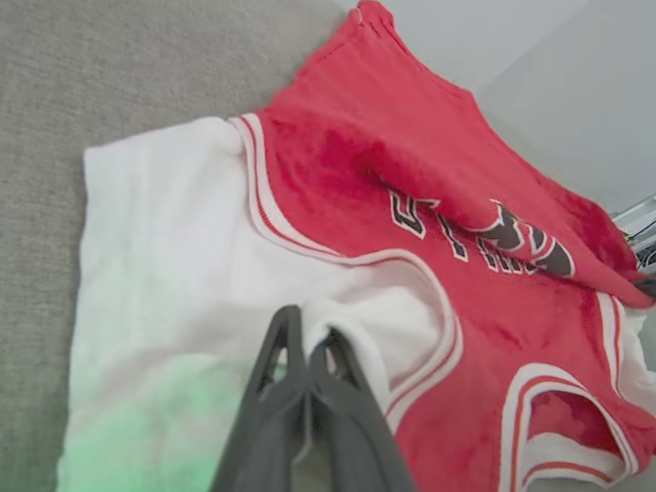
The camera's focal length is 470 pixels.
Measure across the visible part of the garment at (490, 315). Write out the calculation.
True size ≈ 27.3 cm
Endpoints: (324, 45), (592, 480)
Size in pixels = √((592 − 324)² + (480 − 45)²) = 511 px
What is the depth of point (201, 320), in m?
0.13
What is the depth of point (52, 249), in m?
0.12
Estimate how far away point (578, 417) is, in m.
0.25
